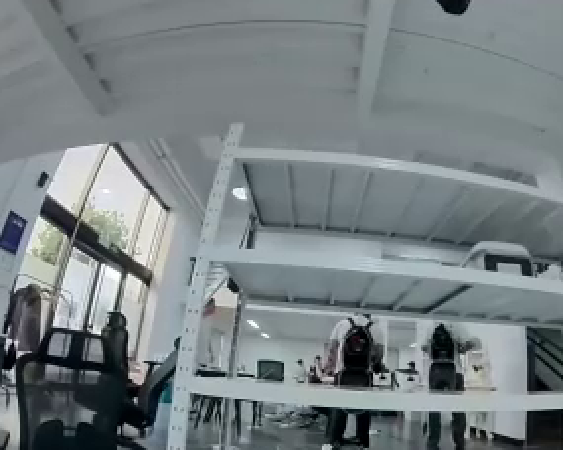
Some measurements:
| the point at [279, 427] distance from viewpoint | 10.5 ft |
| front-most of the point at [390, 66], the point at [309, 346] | the point at [390, 66] |
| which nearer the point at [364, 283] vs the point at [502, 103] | the point at [364, 283] |
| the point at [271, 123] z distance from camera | 6.6 ft |
